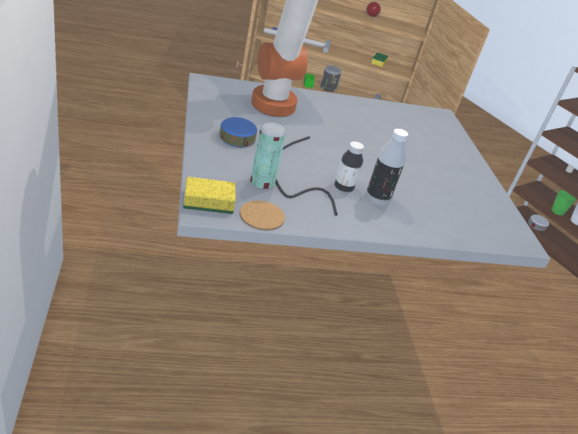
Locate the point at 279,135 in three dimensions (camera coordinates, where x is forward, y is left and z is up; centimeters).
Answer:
(115.8, 1.8, 15.9)

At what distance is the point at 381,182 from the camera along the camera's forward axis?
48.87 inches

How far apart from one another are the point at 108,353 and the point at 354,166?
954 millimetres

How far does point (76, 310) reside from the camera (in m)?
1.816

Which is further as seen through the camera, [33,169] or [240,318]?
[240,318]

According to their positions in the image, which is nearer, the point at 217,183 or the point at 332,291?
the point at 217,183

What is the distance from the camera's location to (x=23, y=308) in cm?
146.3

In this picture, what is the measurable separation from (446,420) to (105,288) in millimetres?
1139

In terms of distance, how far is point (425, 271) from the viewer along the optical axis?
2312mm

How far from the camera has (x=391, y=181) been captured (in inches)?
48.72

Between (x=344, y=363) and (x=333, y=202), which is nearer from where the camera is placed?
(x=333, y=202)

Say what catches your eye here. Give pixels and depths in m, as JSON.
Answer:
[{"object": "sponge", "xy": [209, 195], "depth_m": 1.122}, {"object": "can", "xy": [267, 155], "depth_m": 1.179}, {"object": "bottle", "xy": [350, 168], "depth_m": 1.252}]

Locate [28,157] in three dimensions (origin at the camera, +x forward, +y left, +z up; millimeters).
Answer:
(1367, 603, 138)

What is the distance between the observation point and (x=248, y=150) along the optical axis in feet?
4.408

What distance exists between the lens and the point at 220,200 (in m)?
1.123

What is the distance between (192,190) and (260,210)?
139 mm

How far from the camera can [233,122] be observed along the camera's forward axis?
1.361m

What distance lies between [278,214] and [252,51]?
6.155 feet
